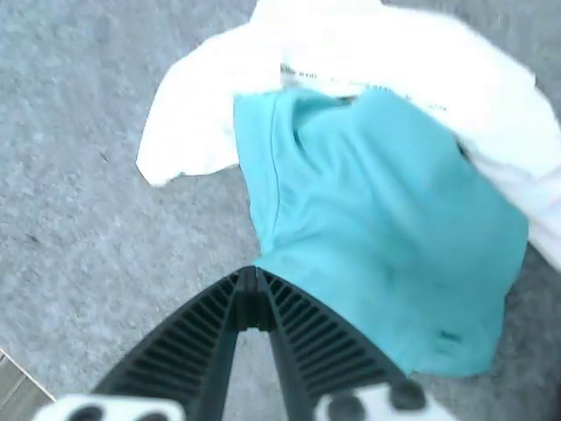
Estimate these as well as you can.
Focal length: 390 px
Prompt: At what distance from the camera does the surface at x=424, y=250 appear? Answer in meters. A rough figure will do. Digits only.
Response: 0.21

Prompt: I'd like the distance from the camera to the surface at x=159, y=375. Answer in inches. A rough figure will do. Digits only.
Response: 3

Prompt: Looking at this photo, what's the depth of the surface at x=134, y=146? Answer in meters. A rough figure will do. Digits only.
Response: 0.29

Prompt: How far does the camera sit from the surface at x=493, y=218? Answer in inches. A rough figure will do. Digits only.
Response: 9

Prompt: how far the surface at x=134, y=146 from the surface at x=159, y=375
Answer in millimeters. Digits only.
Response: 237

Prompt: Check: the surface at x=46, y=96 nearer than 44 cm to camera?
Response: Yes.

